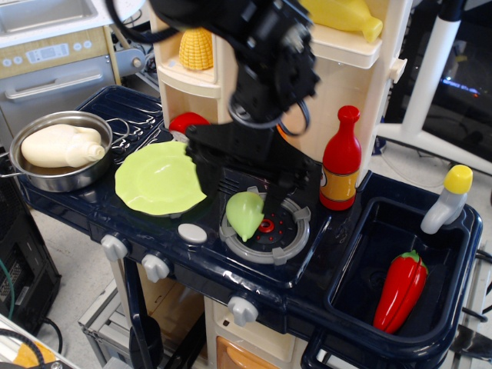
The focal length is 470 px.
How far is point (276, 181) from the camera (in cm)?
36.2
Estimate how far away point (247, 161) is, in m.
0.35
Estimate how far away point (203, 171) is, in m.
0.37
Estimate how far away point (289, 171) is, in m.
0.36
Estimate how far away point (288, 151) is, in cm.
35.8
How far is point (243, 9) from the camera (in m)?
0.22
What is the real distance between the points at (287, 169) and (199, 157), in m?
0.07
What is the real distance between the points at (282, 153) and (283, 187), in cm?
2.6
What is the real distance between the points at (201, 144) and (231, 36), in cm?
14.6
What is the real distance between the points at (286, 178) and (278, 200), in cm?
2.4
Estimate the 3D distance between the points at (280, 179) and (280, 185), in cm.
0.5
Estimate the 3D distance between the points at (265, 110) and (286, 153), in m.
0.06
